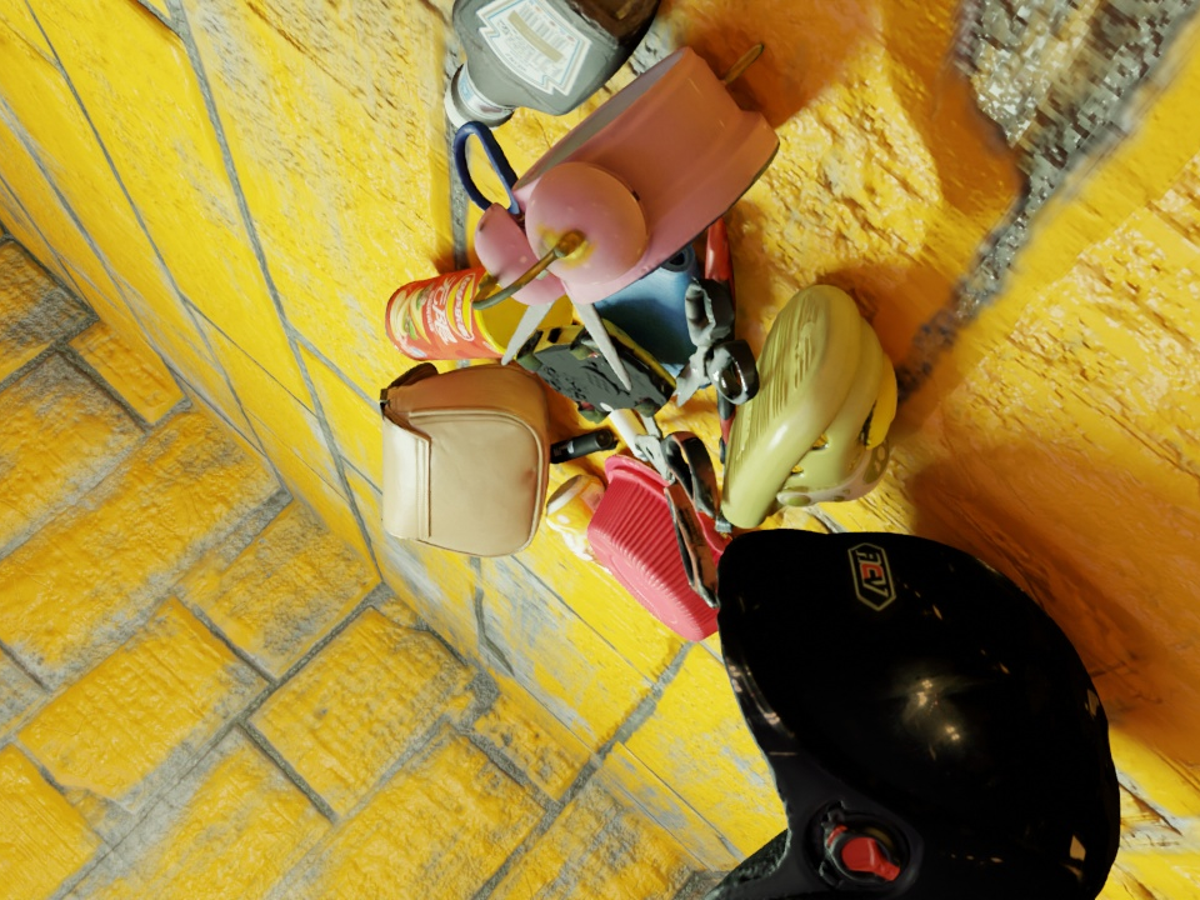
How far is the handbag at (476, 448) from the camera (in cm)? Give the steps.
Edges: (472, 365), (473, 556)
Real span across the view ≈ 16.8 cm
Span in pixels = √((473 − 472)² + (556 − 365)²) = 191 px
Focal length ≈ 1150 px
Depth = focal length × real span ÷ span in pixels = 1150 × 16.8 ÷ 191 = 101.2 cm
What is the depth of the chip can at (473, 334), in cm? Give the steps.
Edges: (384, 317), (572, 312)
Real span across the view ≈ 14.2 cm
Span in pixels = √((572 − 384)² + (317 − 312)²) = 188 px
Depth = focal length × real span ÷ span in pixels = 1150 × 14.2 ÷ 188 = 86.9 cm
